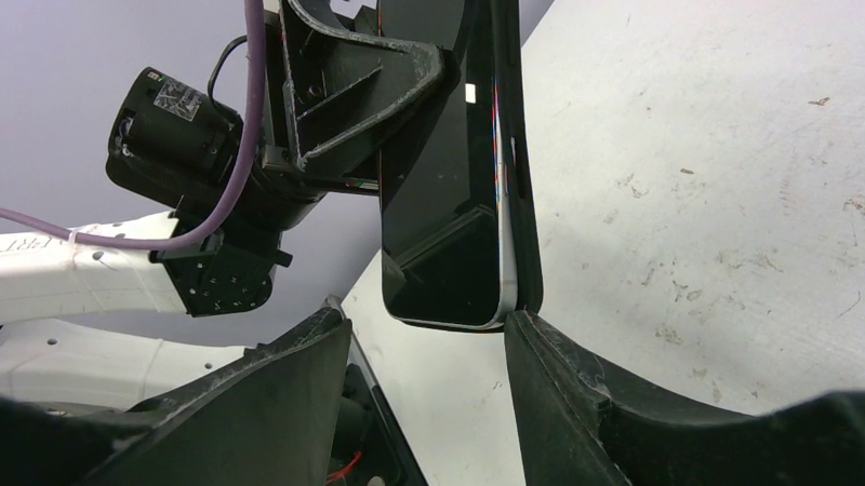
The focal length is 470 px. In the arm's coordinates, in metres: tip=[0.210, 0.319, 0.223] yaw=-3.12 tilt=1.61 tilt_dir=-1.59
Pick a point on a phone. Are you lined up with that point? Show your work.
Phone: pixel (449, 258)
Spot straight below the gripper: (461, 336)
Offset right in the picture ≈ 0.007 m (as if seen from straight overhead; perspective puts the point's pixel left of the landing spot)
Offset up in the picture ≈ 0.025 m
Picture right, in the arm's axes = (cos(yaw), sin(yaw)) = (cos(-3.12), sin(-3.12)) = (-1.000, -0.022)
Picture up, in the arm's axes = (-sin(yaw), cos(yaw)) = (0.022, -1.000)
Move = offset right × picture right + offset up × picture up = 0.007 × (-1.000, -0.022) + 0.025 × (0.022, -1.000) = (-0.006, -0.025) m
Target = tip + move = (0.210, 0.319) + (-0.006, -0.025) = (0.204, 0.294) m
Length of the move = √((-0.006)² + (-0.025)²) = 0.026 m
Lined up (within 0.02 m)? 0.026 ≥ 0.02, so no
